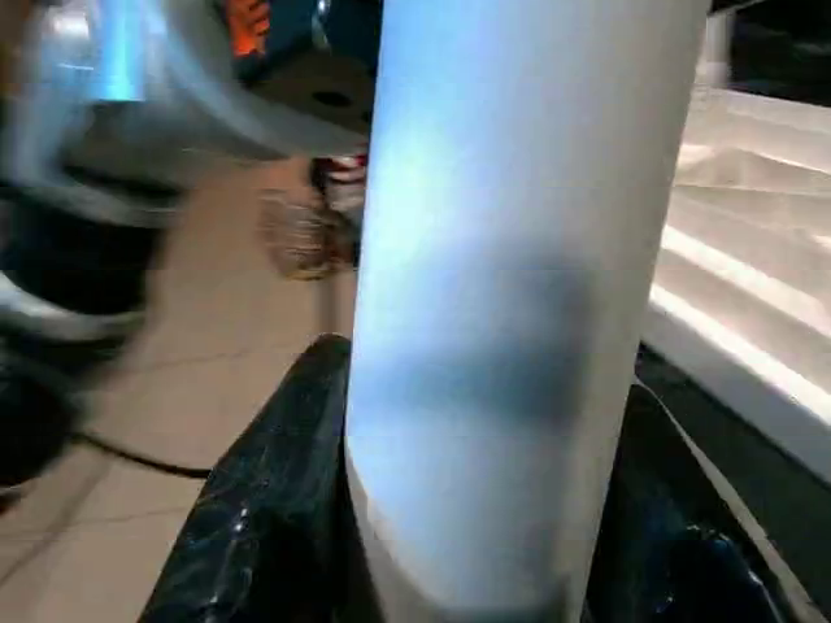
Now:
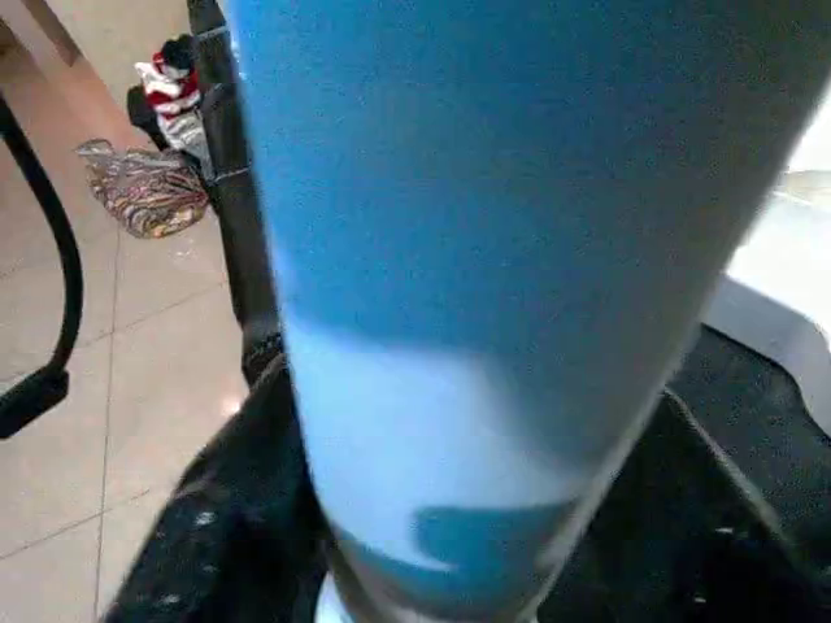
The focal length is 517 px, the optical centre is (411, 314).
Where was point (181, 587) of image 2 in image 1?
on the gripper
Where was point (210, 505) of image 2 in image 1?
on the gripper
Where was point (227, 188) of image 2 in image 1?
hidden
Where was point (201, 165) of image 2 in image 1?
[355, 228]
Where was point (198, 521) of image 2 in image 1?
on the gripper
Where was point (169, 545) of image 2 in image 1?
on the gripper
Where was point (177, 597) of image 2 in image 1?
on the gripper
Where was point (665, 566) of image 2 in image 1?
on the gripper
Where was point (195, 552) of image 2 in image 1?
on the gripper
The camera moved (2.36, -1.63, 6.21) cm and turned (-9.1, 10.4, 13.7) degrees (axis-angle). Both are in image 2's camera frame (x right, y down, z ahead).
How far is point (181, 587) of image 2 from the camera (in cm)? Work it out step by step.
Same point in image 1: it moves with the camera, so can't triangulate
Estimated depth ≈ 4.9 cm
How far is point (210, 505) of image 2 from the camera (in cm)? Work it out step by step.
Same point in image 1: it moves with the camera, so can't triangulate
Estimated depth ≈ 5.5 cm
